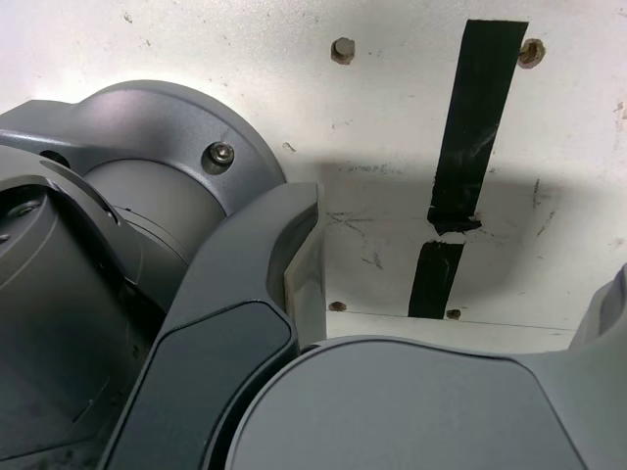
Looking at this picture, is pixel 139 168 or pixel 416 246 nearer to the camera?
pixel 139 168

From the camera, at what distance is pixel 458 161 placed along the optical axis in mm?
150

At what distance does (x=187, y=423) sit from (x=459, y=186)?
136mm

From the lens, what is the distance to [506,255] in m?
0.175

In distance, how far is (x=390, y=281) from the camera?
7.59 inches

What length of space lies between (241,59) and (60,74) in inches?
2.84

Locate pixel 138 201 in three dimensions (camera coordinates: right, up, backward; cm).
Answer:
(-5.7, 1.1, -12.7)

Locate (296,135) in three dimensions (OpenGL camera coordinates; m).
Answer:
(-0.006, 0.039, -0.150)

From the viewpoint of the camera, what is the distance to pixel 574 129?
0.138 m

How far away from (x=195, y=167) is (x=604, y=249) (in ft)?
0.588

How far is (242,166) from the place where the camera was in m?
0.145

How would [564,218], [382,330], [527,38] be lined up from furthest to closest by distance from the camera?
[382,330] > [564,218] > [527,38]

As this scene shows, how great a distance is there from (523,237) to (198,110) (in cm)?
14.6

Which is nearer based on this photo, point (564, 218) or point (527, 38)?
point (527, 38)

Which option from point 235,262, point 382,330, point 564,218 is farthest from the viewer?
point 382,330

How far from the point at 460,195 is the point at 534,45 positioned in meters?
0.058

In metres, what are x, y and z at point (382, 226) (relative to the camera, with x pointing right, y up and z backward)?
(0.032, 0.004, -0.173)

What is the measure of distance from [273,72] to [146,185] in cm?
6.0

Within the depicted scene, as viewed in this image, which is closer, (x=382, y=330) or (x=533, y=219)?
(x=533, y=219)

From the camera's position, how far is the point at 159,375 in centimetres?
6.4

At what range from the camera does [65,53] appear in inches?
5.50

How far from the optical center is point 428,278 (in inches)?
7.42

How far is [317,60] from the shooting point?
133 mm
